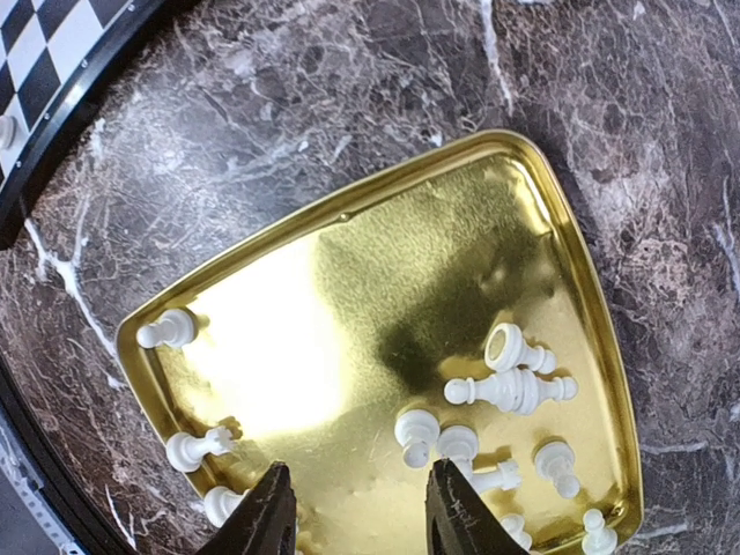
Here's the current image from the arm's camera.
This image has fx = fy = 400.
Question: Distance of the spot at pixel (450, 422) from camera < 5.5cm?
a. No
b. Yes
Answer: a. No

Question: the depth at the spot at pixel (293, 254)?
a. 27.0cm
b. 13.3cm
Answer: b. 13.3cm

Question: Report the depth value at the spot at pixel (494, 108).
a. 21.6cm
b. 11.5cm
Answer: b. 11.5cm

